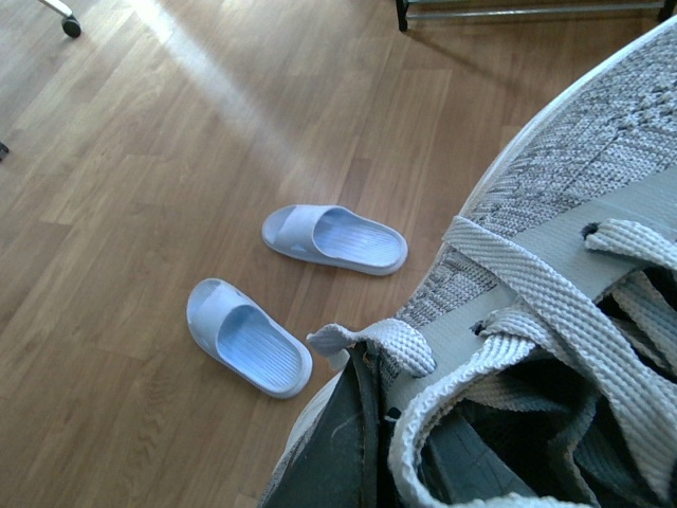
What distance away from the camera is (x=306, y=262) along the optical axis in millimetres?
685

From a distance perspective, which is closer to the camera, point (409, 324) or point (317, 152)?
point (409, 324)

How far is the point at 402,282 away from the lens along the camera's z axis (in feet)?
2.05

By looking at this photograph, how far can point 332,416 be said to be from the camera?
0.230 ft

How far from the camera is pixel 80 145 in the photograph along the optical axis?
1030 millimetres

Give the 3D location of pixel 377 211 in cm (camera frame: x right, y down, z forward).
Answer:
(6.4, -8.0, 69.8)

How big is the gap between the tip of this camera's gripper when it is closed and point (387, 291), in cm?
52.8

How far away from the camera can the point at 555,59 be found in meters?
0.78

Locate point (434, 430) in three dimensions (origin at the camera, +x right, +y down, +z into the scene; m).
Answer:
(0.015, 0.027, 0.067)

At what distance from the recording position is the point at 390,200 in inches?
27.65

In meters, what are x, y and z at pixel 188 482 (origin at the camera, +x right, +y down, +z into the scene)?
(-0.202, 0.300, 0.566)

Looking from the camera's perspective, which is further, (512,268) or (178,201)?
(178,201)

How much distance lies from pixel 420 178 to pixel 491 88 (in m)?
0.24

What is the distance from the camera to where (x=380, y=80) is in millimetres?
872

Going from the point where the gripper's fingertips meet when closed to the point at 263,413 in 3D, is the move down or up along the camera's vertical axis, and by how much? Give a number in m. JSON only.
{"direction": "down", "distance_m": 0.192}

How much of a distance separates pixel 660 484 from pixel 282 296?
1.997ft

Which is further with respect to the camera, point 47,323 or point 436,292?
point 47,323

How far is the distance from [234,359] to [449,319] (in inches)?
21.75

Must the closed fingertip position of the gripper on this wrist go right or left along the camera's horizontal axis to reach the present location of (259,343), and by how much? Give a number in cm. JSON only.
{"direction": "left", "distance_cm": 12.0}

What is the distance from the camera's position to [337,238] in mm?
654

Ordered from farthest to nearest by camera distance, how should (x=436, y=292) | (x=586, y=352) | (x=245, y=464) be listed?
(x=245, y=464) > (x=436, y=292) > (x=586, y=352)

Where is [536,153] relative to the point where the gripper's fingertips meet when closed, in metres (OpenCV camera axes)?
(0.041, -0.048, 0.004)

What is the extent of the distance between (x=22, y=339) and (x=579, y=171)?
932 millimetres

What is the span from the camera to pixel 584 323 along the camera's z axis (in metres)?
0.07

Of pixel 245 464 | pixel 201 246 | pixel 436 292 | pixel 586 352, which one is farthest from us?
pixel 201 246

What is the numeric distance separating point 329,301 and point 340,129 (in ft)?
1.19

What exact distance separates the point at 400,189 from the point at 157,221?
47.4 cm
